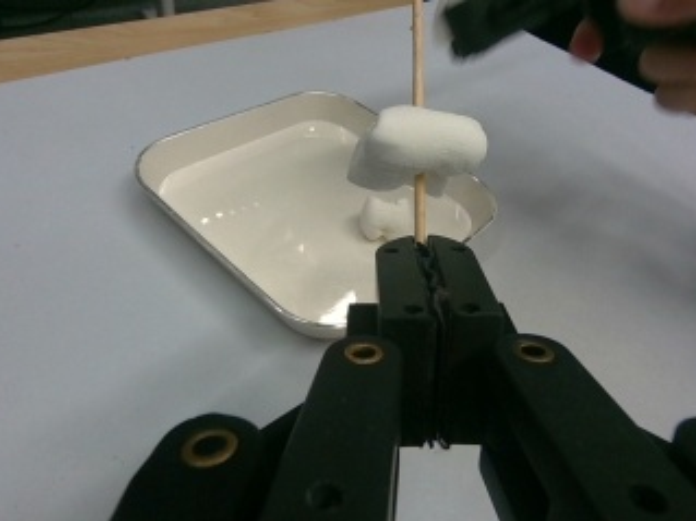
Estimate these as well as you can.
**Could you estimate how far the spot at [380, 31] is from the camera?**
roughly 0.451 meters

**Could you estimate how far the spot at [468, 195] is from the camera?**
roughly 0.276 meters

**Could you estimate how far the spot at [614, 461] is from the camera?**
roughly 0.050 meters

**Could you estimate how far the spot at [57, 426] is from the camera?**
roughly 0.167 meters

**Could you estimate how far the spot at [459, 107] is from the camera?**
roughly 0.374 meters

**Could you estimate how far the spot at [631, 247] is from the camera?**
roughly 0.287 meters

